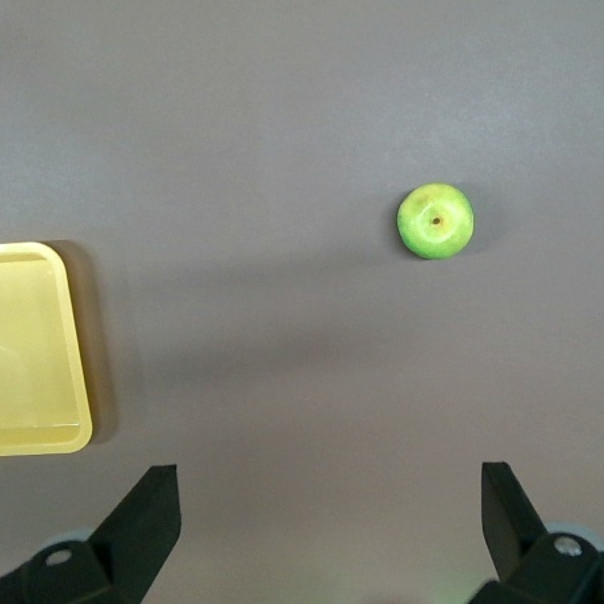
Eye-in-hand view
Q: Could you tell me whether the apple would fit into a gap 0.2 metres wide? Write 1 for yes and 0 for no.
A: 1
